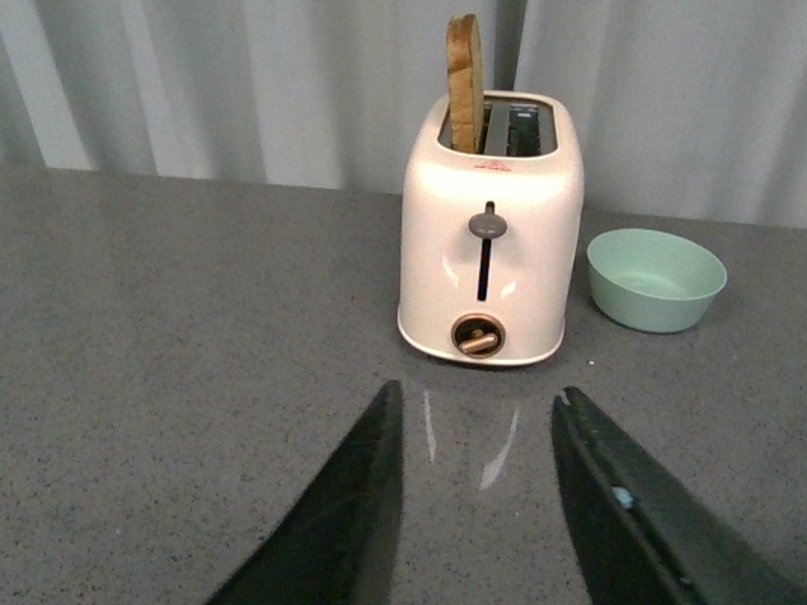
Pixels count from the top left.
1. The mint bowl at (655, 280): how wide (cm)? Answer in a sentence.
Measured across, the mint bowl at (655, 280) comes to 11.8 centimeters.
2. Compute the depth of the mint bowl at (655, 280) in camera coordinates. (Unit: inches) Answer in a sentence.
From the lens, the mint bowl at (655, 280) is about 23.4 inches away.
